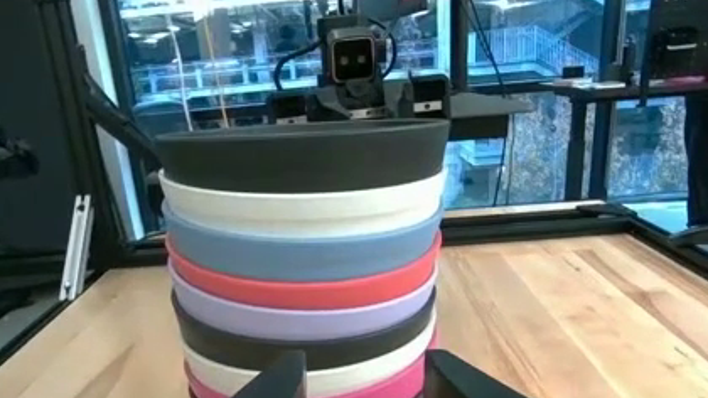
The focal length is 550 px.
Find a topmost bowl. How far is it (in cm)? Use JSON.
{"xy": [353, 154], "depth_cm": 22.4}
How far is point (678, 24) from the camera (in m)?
2.105
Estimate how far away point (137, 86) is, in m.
3.666
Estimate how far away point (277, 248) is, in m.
0.236
